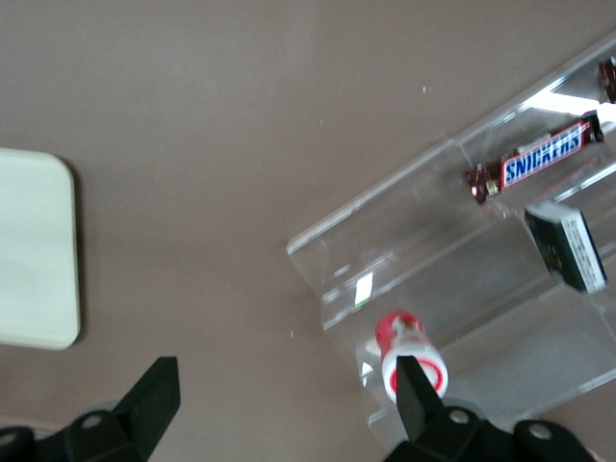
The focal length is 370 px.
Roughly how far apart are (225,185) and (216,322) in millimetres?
187

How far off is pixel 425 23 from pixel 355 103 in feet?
0.372

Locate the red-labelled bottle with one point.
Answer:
(409, 351)

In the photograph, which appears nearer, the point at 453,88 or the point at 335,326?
the point at 453,88

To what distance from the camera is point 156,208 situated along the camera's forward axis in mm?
468

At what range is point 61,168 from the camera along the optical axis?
460mm

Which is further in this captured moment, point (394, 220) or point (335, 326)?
point (335, 326)

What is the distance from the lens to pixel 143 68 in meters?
0.430

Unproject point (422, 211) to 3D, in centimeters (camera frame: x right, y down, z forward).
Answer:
(13.4, -2.5, 45.3)

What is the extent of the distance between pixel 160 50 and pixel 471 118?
368 mm

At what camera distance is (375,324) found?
0.489 meters

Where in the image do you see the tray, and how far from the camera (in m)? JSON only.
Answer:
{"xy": [38, 250], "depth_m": 0.486}

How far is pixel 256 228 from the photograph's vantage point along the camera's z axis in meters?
0.468

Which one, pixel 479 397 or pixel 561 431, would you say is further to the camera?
pixel 479 397

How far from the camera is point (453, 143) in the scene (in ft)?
1.420

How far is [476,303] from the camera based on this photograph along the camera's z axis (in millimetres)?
475

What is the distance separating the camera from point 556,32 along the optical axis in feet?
1.318

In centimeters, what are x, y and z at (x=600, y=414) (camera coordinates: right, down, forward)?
(39.5, 25.1, 50.5)

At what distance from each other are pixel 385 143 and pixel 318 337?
265 millimetres
